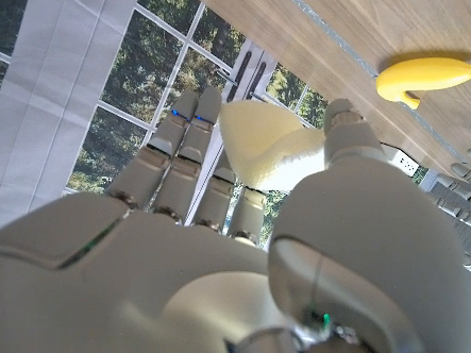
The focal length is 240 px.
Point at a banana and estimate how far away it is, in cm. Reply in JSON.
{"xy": [423, 74], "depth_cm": 28.1}
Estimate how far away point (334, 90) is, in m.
0.587
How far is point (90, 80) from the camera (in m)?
0.488
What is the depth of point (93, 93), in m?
0.496
